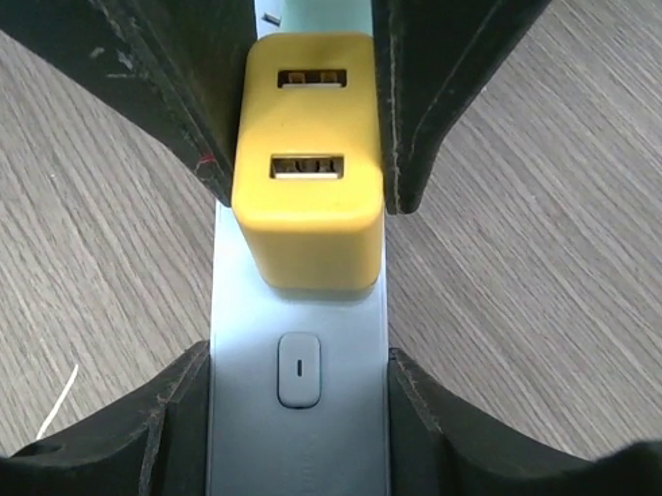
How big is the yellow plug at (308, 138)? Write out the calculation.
Actual size: about 5.0 cm
Edges: (308, 34), (308, 289)
Size in the image = 289 - 34 = 255 px
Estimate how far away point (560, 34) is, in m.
0.21
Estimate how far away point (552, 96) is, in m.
0.20
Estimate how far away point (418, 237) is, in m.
0.18
